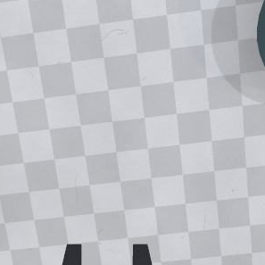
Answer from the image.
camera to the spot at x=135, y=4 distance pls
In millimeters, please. approx. 196 mm
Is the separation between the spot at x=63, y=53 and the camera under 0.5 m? yep
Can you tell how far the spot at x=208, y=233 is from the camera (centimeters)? approx. 22.4 cm
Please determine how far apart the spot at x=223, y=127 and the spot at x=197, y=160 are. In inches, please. approx. 0.8 in
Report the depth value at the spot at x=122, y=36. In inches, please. approx. 7.8 in
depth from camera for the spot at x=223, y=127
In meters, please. approx. 0.211 m
